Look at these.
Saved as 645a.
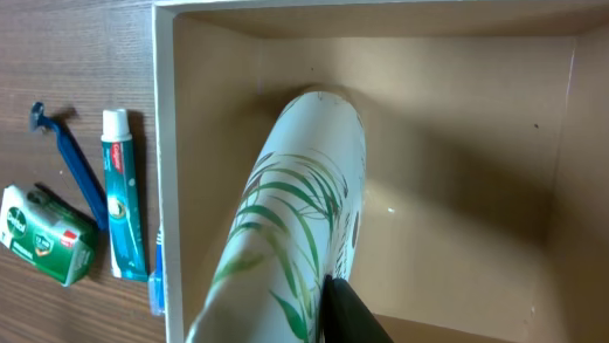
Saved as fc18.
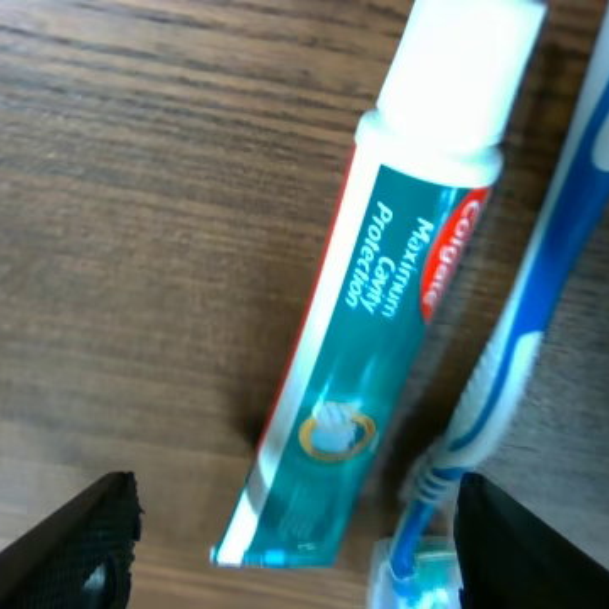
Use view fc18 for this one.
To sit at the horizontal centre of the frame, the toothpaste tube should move left.
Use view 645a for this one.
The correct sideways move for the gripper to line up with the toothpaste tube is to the left.
